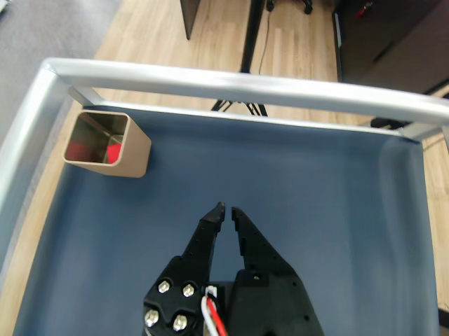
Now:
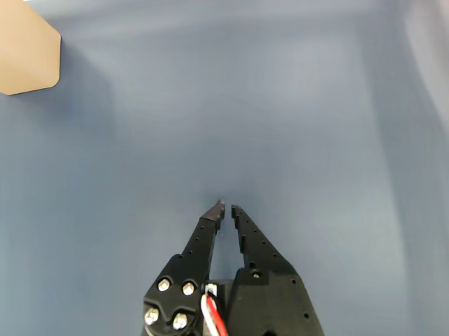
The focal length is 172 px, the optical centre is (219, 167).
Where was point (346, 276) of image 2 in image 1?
out of view
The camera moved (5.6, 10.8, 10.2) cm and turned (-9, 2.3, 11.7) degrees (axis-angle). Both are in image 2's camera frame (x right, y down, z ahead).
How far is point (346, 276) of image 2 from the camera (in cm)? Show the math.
Match in image 1: out of view, so can't triangulate
Estimated depth ≈ 14.8 cm
